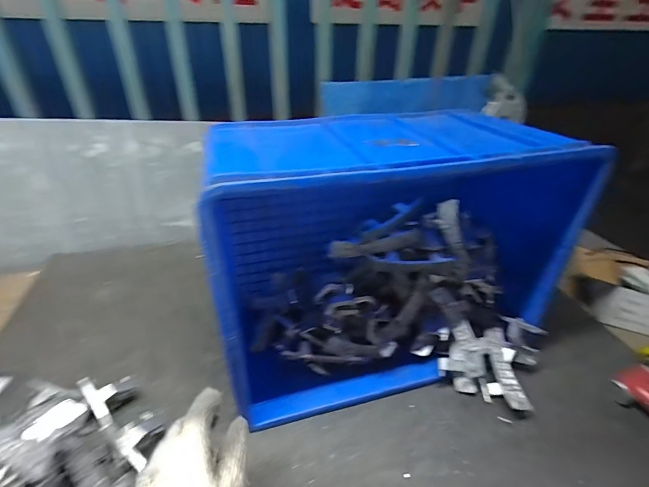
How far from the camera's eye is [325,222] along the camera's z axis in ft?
2.30

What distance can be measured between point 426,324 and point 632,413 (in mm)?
335

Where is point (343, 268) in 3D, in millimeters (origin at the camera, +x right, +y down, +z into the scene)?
(38, 48, 671)

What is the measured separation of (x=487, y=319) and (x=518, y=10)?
93.9cm

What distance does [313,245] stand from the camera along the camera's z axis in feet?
2.40

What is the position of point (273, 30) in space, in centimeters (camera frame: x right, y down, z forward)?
(-12.6, -52.7, 86.1)

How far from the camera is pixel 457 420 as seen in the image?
0.56m

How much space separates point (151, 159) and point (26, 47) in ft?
1.03

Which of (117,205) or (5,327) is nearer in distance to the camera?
(5,327)

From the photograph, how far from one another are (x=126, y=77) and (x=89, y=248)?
1.485 ft

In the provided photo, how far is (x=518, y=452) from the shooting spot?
1.727ft

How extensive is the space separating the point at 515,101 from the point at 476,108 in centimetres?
11.2

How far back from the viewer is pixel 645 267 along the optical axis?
687 mm

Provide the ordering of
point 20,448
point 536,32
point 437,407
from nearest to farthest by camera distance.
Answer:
1. point 20,448
2. point 437,407
3. point 536,32

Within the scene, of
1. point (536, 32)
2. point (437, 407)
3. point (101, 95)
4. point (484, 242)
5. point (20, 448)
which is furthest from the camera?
point (536, 32)

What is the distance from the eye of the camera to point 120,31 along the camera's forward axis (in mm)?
765

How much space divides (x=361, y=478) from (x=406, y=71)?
3.276ft

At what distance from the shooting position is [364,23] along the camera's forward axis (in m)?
0.92

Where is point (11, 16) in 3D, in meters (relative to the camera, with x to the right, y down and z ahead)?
(-0.633, -0.459, 0.704)

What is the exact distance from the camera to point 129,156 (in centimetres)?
85.4

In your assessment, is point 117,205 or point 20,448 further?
point 117,205

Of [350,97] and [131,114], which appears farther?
[350,97]

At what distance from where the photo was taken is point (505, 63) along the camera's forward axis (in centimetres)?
109.2
